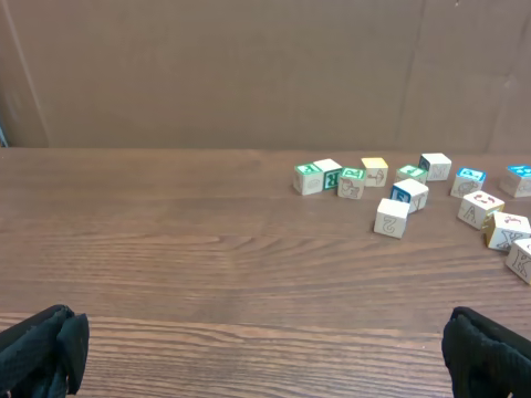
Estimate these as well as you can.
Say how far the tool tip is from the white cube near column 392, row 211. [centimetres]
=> 32.6 cm
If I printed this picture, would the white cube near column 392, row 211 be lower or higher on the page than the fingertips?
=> higher
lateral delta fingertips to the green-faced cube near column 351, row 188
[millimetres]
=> 128 mm right
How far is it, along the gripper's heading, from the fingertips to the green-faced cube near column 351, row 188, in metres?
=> 0.351 m
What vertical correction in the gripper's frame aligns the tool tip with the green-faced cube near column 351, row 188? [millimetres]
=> 119 mm down
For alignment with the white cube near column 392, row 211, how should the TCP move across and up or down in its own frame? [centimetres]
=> 15.0 cm right / 10.8 cm down
